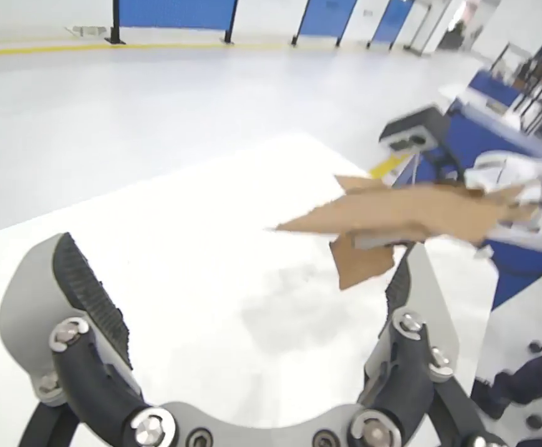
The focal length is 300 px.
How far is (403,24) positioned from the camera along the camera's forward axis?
19.668 feet

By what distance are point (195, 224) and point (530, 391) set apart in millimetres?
1247

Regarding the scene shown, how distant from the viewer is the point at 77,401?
5.8cm

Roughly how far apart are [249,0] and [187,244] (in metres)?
3.805

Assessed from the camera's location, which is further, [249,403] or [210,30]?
[210,30]

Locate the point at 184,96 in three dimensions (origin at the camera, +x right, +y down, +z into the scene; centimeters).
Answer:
(-64.7, -95.2, 224.1)

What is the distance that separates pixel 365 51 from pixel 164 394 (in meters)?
6.558

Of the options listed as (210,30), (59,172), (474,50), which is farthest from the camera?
(474,50)

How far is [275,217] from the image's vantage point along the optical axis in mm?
552

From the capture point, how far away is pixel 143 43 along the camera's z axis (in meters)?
2.722

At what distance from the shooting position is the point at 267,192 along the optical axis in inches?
23.56

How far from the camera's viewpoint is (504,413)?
3.782 feet

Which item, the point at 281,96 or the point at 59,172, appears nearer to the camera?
the point at 59,172

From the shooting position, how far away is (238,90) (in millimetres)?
2613

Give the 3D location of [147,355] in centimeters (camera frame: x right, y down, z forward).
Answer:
(-13.7, 14.7, 31.9)

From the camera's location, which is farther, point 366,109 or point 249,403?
point 366,109

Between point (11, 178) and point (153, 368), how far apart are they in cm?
140.9

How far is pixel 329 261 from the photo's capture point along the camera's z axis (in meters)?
0.514

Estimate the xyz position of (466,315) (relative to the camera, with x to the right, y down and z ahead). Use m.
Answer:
(0.342, 0.160, 0.518)

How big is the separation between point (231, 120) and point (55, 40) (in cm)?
155.0

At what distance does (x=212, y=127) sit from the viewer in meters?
2.054

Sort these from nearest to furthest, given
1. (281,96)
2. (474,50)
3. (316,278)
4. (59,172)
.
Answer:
(316,278), (59,172), (281,96), (474,50)

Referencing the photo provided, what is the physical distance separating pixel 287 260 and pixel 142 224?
233 mm
